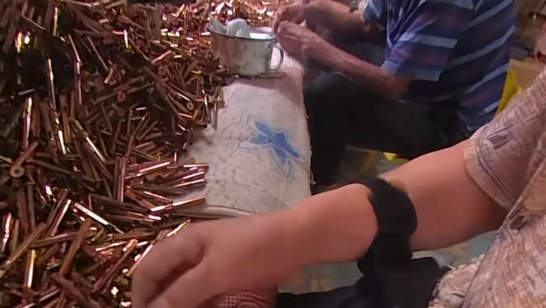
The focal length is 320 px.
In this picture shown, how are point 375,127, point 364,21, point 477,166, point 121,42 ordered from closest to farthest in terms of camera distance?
point 477,166 < point 121,42 < point 375,127 < point 364,21

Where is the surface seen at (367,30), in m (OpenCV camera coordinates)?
(0.332, -0.434, 1.143)

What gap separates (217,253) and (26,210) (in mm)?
227

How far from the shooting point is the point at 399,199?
10.17 inches

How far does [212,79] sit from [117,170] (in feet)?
1.022

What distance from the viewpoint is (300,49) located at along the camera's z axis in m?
0.859

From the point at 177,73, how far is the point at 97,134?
0.176 meters

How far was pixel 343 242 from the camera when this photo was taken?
0.799 feet

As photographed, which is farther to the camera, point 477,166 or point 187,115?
point 187,115

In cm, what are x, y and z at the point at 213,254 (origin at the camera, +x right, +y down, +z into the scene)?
(-3.9, 6.5, 21.1)

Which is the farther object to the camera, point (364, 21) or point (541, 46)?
point (541, 46)

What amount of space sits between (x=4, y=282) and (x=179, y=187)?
0.178 m

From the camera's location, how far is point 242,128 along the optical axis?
50.1 centimetres

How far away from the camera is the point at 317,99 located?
0.801m

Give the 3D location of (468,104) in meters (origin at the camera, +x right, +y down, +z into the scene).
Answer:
(0.495, -0.126, 0.818)

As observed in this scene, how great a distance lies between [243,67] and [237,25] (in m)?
0.091

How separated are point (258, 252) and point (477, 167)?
0.183 metres

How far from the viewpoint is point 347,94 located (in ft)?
2.597

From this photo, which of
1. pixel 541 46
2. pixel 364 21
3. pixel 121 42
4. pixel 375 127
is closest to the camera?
pixel 121 42

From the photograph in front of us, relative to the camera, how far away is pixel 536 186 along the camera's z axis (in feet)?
0.684

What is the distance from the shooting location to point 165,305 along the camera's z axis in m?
0.210

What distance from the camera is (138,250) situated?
31.7cm
